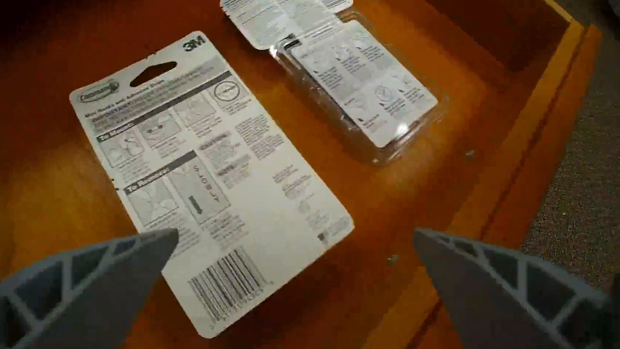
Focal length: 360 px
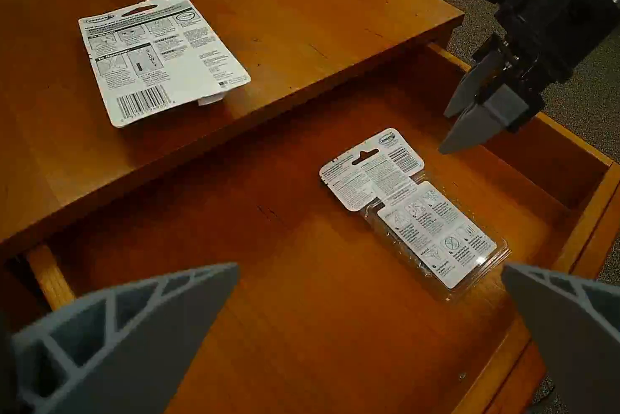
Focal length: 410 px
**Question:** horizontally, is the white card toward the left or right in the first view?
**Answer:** left

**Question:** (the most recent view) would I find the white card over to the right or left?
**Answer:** right

